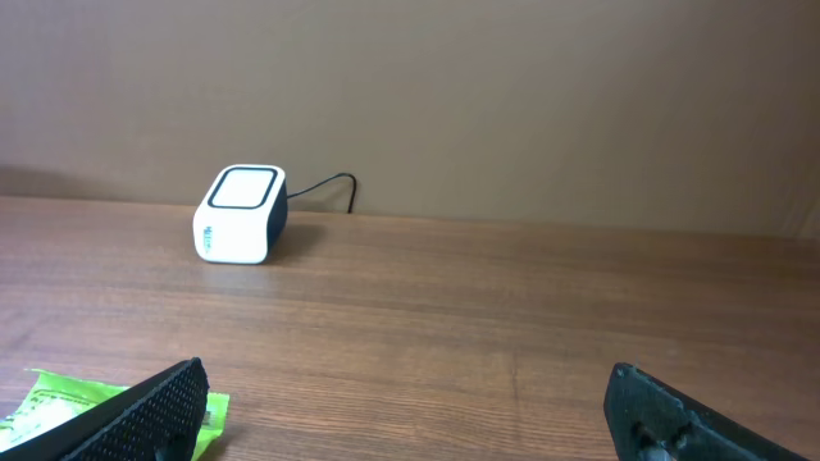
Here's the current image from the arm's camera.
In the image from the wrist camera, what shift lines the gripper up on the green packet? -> Left 0.234m, down 0.149m
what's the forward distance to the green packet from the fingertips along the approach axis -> 0.135m
